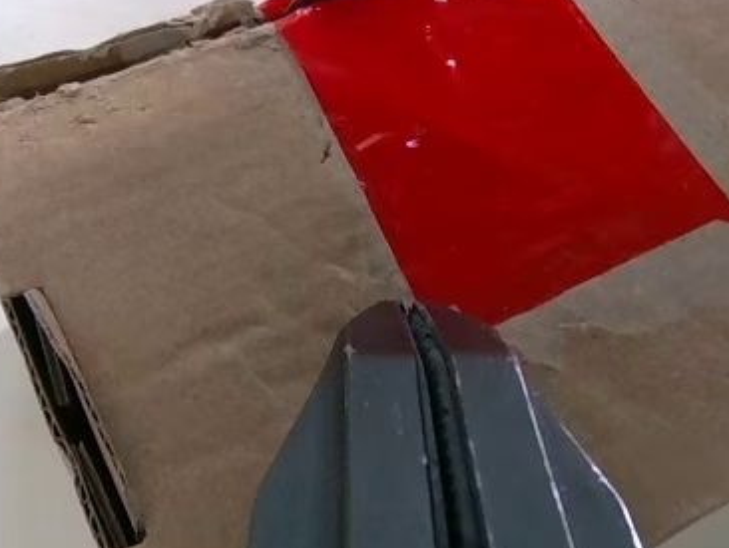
**How far is it from the point at (x=184, y=136) over to the point at (x=349, y=415) (inches)? Number only.**
2.5

**The point at (x=660, y=184) closer than 3 inches to the lens?**
no

**Who's farther from the camera here, the point at (x=606, y=222) or the point at (x=349, y=415)?**
point at (x=606, y=222)

**How far is the point at (x=660, y=184) from the point at (x=142, y=419) (inches)? Number only.**
3.3

**I'd like to know the distance between the point at (x=84, y=291) and the point at (x=606, y=222). (in inches) Number only.**
3.0

